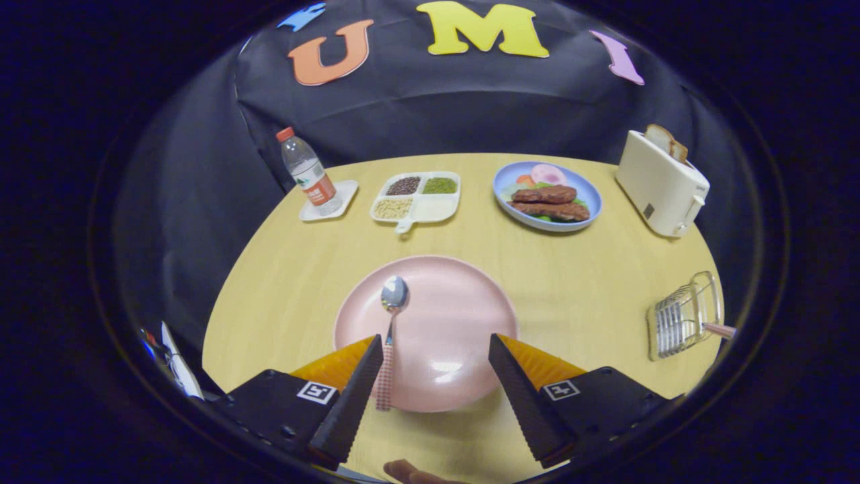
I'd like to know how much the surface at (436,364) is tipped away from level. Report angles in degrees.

3

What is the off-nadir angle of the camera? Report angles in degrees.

41

